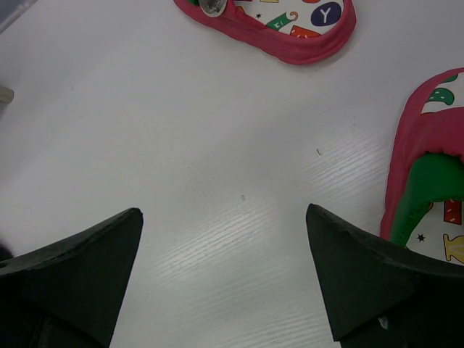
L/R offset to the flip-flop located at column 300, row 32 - Right: 7 cm
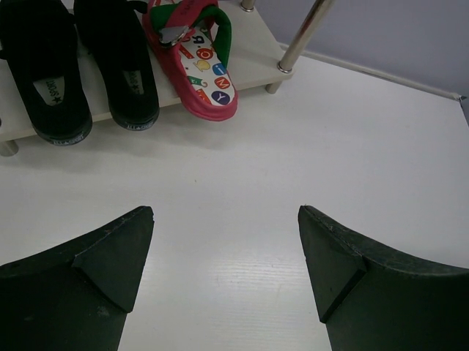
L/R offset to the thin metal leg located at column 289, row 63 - Right: 10 cm
